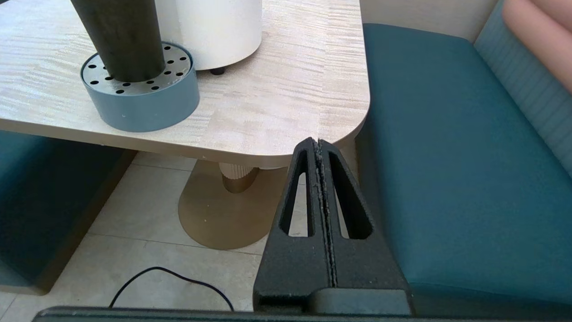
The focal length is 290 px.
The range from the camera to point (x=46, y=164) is 774 millimetres.
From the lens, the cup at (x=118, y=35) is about 277 millimetres away.
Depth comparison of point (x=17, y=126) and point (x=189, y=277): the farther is point (x=189, y=277).
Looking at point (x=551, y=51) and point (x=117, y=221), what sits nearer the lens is point (x=551, y=51).
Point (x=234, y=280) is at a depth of 948 millimetres.
